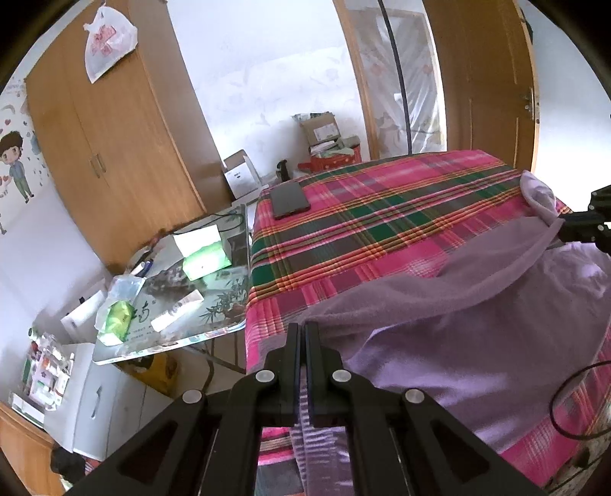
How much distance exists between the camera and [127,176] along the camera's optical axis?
0.775 m

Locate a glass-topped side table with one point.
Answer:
[172, 305]

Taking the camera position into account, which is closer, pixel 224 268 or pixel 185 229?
pixel 224 268

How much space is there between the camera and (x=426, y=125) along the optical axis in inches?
59.23

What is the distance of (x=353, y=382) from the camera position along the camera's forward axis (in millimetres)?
72

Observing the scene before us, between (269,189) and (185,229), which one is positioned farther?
(185,229)

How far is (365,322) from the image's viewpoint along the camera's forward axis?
0.121 m

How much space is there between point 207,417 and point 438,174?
614mm

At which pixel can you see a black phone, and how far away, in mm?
(290, 199), 503 mm

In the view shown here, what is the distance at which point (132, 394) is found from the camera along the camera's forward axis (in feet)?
2.059

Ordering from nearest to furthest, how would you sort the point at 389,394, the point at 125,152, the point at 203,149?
the point at 389,394
the point at 125,152
the point at 203,149

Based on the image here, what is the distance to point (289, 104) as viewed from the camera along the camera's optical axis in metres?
1.158

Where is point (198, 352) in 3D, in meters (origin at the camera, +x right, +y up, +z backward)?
(-0.372, -0.303, -0.740)

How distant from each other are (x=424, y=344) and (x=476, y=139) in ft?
5.745

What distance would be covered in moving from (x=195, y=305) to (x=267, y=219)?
0.911 ft

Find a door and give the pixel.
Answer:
[485,76]

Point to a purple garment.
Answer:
(477, 328)

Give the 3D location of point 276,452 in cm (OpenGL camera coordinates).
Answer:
(-2.5, -17.5, -17.0)

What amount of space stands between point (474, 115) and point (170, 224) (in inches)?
78.93

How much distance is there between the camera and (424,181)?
456 millimetres

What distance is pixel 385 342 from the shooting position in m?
0.205
